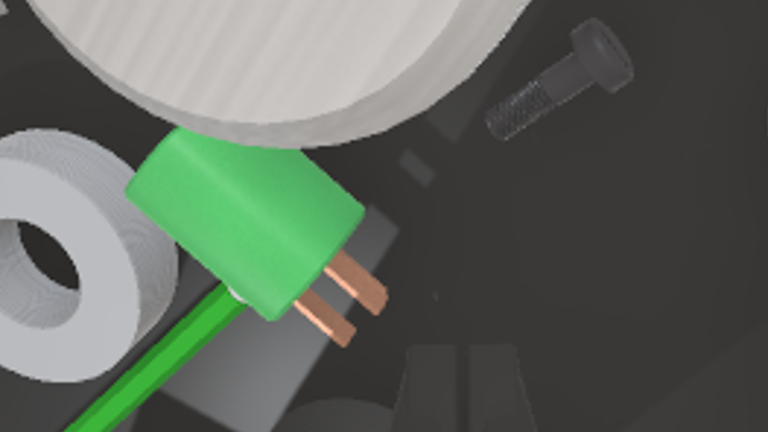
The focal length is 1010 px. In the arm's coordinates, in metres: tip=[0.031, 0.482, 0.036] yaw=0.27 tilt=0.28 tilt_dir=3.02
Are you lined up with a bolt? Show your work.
Bolt: pixel (565, 80)
Going straight down, the gripper lands at: (590, 70)
Error right in the image ≈ -0.005 m
Error up in the image ≈ -0.002 m
Image right, in the arm's axes = (cos(yaw), sin(yaw)) = (cos(0.27), sin(0.27)) = (0.964, 0.267)
Image up, in the arm's axes = (-sin(yaw), cos(yaw)) = (-0.267, 0.964)
Move = error right × image right + error up × image up = -0.005 × (0.964, 0.267) + (-0.002) × (-0.267, 0.964) = (-0.004, -0.003) m
Target = tip + move = (0.031, 0.482) + (-0.004, -0.003) = (0.027, 0.479) m
Length of the move = √((-0.004)² + (-0.003)²) = 0.005 m
Lined up (within 0.02 m)? 0.005 < 0.02, so yes
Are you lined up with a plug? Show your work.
Plug: pixel (258, 223)
Going straight down, the gripper lands at: (590, 70)
Error right in the image ≈ -0.067 m
Error up in the image ≈ -0.031 m
Image right, in the arm's axes = (cos(yaw), sin(yaw)) = (cos(0.27), sin(0.27)) = (0.964, 0.267)
Image up, in the arm's axes = (-sin(yaw), cos(yaw)) = (-0.267, 0.964)
Move = error right × image right + error up × image up = -0.067 × (0.964, 0.267) + (-0.031) × (-0.267, 0.964) = (-0.056, -0.048) m
Target = tip + move = (0.031, 0.482) + (-0.056, -0.048) = (-0.025, 0.434) m
Length of the move = √((-0.056)² + (-0.048)²) = 0.074 m
Lined up (within 0.02 m)? 0.074 ≥ 0.02, so no
